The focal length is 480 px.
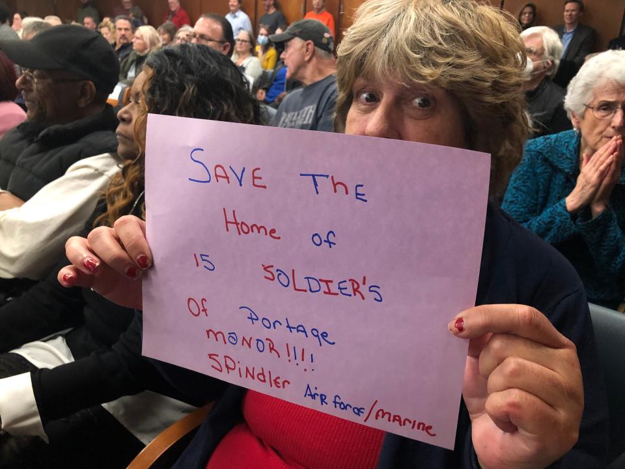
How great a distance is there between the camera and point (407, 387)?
1.87ft

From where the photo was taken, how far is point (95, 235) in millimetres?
717

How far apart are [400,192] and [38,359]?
46.3 inches

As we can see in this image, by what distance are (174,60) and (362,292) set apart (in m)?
1.07

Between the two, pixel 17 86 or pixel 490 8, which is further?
pixel 17 86

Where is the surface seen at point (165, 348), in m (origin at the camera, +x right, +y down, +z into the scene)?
(-0.22, 0.17, 0.71)

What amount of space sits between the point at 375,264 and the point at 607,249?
130 centimetres

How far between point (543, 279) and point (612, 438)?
0.48 metres

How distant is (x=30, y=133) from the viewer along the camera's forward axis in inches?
72.0

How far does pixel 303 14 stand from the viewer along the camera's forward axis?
7.96 metres

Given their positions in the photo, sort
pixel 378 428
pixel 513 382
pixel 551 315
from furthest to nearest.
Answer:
pixel 551 315
pixel 378 428
pixel 513 382

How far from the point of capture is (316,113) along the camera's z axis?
109 inches

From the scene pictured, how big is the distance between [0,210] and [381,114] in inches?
58.0

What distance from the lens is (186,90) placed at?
4.38 feet

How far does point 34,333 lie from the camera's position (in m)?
1.35

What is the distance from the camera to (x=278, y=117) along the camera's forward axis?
9.90 feet

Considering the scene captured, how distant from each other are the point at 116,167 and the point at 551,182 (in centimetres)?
152

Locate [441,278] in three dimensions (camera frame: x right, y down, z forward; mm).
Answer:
(144, 49, 532)

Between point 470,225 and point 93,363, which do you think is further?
point 93,363

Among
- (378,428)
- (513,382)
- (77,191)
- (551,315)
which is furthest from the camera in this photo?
(77,191)

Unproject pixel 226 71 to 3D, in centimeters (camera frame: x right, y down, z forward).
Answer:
(-26, -49, 142)

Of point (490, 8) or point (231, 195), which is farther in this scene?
point (490, 8)

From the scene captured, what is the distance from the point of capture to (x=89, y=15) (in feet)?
34.4
